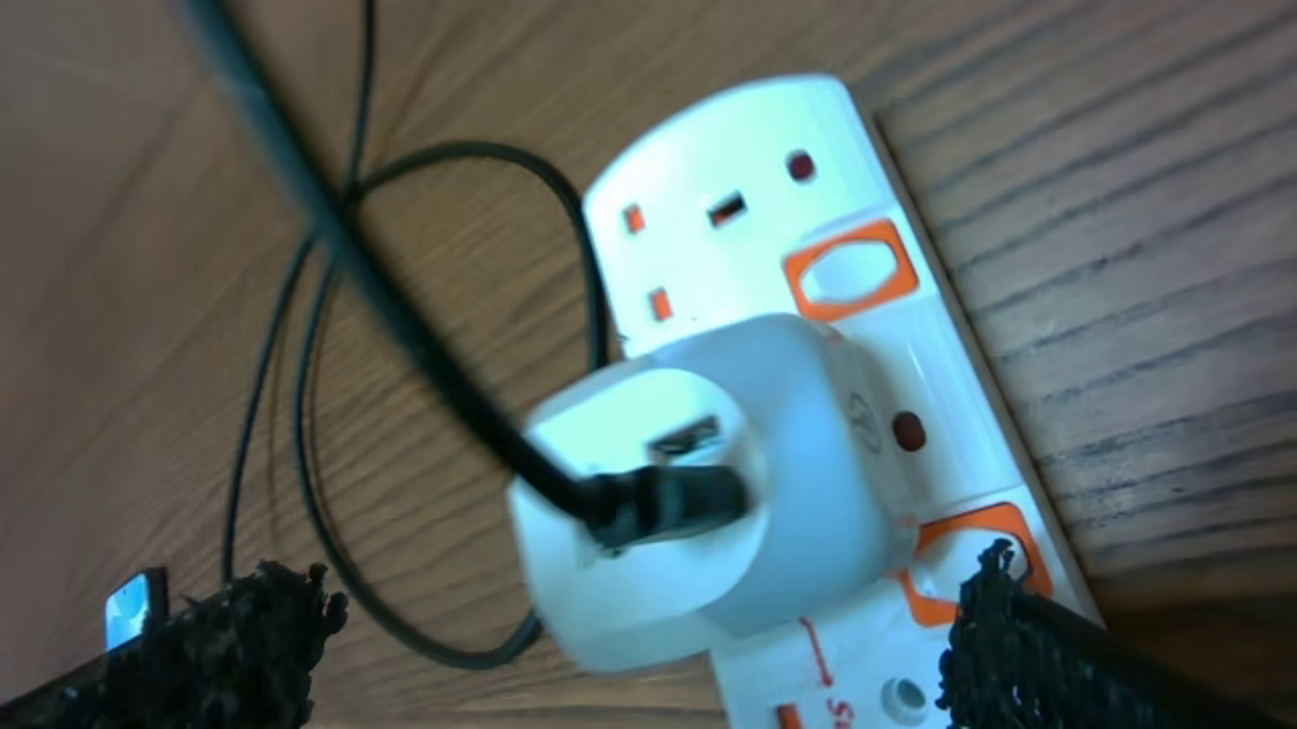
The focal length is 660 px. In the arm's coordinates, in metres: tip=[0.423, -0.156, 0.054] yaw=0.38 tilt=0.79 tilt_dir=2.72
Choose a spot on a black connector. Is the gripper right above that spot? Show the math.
Black connector: at (669, 497)
Spot straight below the gripper: (659, 596)
Gap right in the picture: about 0.013 m
Gap up in the picture: about 0.016 m
Picture right, in the arm's axes = (cos(yaw), sin(yaw)) = (cos(0.38), sin(0.38)) = (0.929, 0.371)
Picture up, in the arm's axes = (-sin(yaw), cos(yaw)) = (-0.371, 0.929)
Move = gap right * picture right + gap up * picture up = 0.013 * (0.929, 0.371) + 0.016 * (-0.371, 0.929) = (0.006, 0.020) m
Target = tip + move = (0.423, -0.156) + (0.006, 0.020) = (0.429, -0.136) m
Length of the move = sqrt(0.006^2 + 0.020^2) = 0.021 m
Lined up (within 0.02 m)? 0.021 >= 0.02, so no
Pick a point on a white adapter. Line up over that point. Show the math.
White adapter: at (821, 476)
Spot straight below the gripper: (659, 596)
Gap right in the picture: about 0.025 m
Gap up in the picture: about 0.018 m
Picture right, in the arm's axes = (cos(yaw), sin(yaw)) = (cos(0.38), sin(0.38)) = (0.929, 0.371)
Picture up, in the arm's axes = (-sin(yaw), cos(yaw)) = (-0.371, 0.929)
Move = gap right * picture right + gap up * picture up = 0.025 * (0.929, 0.371) + 0.018 * (-0.371, 0.929) = (0.017, 0.026) m
Target = tip + move = (0.423, -0.156) + (0.017, 0.026) = (0.440, -0.130) m
Length of the move = sqrt(0.017^2 + 0.026^2) = 0.031 m
Lined up before moving (within 0.02 m)? 0.031 >= 0.02, so no
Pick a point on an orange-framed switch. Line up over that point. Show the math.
Orange-framed switch: at (852, 274)
Spot straight below the gripper: (659, 596)
Gap right in the picture: about 0.018 m
Gap up in the picture: about 0.054 m
Picture right, in the arm's axes = (cos(yaw), sin(yaw)) = (cos(0.38), sin(0.38)) = (0.929, 0.371)
Picture up, in the arm's axes = (-sin(yaw), cos(yaw)) = (-0.371, 0.929)
Move = gap right * picture right + gap up * picture up = 0.018 * (0.929, 0.371) + 0.054 * (-0.371, 0.929) = (-0.003, 0.057) m
Target = tip + move = (0.423, -0.156) + (-0.003, 0.057) = (0.420, -0.099) m
Length of the move = sqrt((-0.003)^2 + 0.057^2) = 0.057 m
Lined up before moving (within 0.02 m)? 0.057 >= 0.02, so no
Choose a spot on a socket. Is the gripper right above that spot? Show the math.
Socket: at (811, 185)
Spot straight below the gripper: (659, 596)
Gap right in the picture: about 0.012 m
Gap up in the picture: about 0.073 m
Picture right, in the arm's axes = (cos(yaw), sin(yaw)) = (cos(0.38), sin(0.38)) = (0.929, 0.371)
Picture up, in the arm's axes = (-sin(yaw), cos(yaw)) = (-0.371, 0.929)
Move = gap right * picture right + gap up * picture up = 0.012 * (0.929, 0.371) + 0.073 * (-0.371, 0.929) = (-0.016, 0.072) m
Target = tip + move = (0.423, -0.156) + (-0.016, 0.072) = (0.407, -0.084) m
Length of the move = sqrt((-0.016)^2 + 0.072^2) = 0.074 m
Lined up (within 0.02 m)? 0.074 >= 0.02, so no
